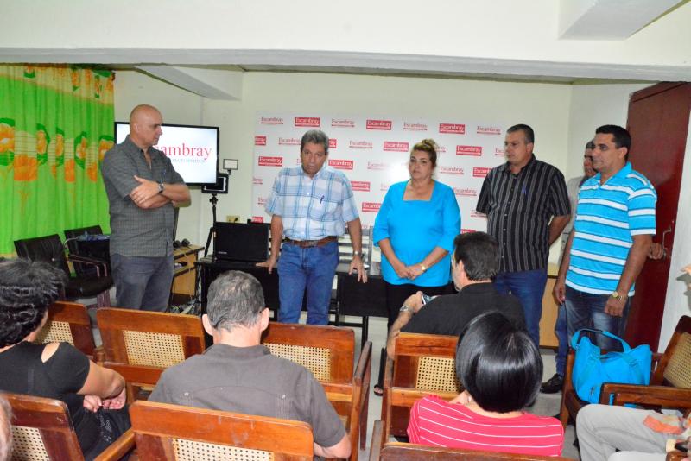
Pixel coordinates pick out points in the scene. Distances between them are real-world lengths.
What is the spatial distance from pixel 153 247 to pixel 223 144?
11.4 ft

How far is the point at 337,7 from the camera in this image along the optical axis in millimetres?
2721

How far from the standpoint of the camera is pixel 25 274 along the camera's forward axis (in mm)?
1380

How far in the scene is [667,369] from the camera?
213 cm

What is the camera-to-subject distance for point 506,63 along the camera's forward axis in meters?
2.77

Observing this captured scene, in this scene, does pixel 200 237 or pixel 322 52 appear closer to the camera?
pixel 322 52

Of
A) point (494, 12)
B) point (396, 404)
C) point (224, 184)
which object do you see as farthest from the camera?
point (224, 184)

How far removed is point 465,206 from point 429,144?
311cm

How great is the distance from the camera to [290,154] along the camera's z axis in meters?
5.96

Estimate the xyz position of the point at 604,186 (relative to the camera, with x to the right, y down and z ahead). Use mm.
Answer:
(1438, -242, 2699)

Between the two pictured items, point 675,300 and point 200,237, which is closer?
point 675,300

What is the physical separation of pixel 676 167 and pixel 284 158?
13.5ft

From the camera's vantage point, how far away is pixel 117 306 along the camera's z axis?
257 centimetres

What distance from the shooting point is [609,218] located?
2666 mm

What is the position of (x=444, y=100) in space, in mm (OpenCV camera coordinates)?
(1181, -1552, 5797)

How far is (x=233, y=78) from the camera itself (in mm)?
5621

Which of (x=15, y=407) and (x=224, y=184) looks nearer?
(x=15, y=407)

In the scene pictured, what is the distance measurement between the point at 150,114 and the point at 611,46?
260 centimetres

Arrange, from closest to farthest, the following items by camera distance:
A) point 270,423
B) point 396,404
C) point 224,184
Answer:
point 270,423 < point 396,404 < point 224,184

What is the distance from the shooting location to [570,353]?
2389 millimetres

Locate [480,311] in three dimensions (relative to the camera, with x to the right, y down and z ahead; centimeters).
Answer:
(50, 30, 181)

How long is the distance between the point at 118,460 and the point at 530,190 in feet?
8.74

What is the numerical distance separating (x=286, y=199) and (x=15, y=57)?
2045mm
